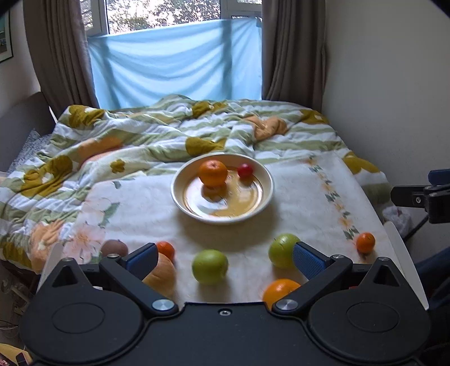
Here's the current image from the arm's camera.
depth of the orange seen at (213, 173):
39.8 cm.
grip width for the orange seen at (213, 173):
5.7 cm.
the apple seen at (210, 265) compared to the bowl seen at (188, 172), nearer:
The apple.
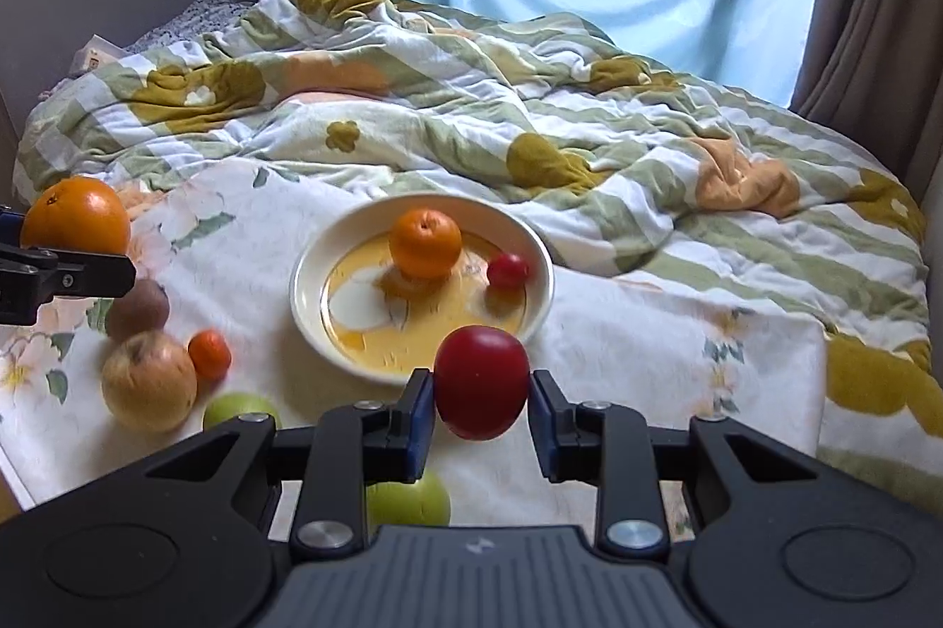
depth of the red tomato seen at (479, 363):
13.2 cm.
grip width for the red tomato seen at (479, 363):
2.4 cm.
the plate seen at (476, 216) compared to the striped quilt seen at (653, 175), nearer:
The plate.
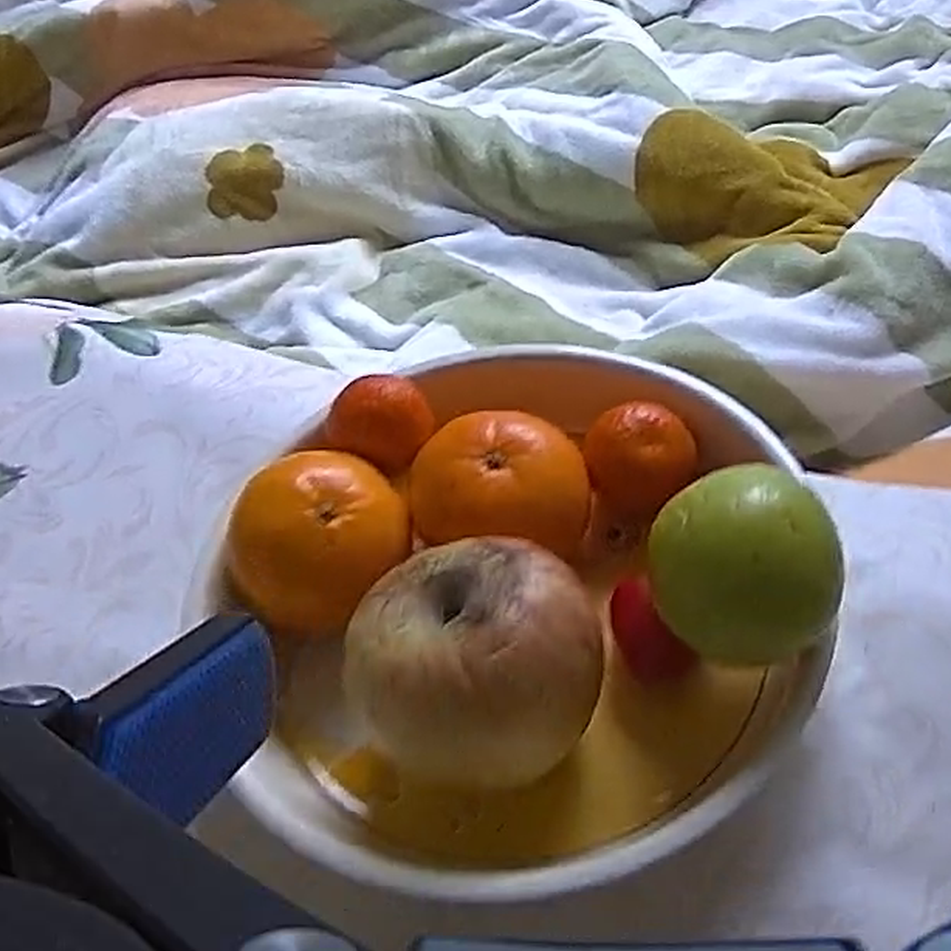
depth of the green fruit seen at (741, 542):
29.3 cm.
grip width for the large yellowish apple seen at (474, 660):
6.7 cm.
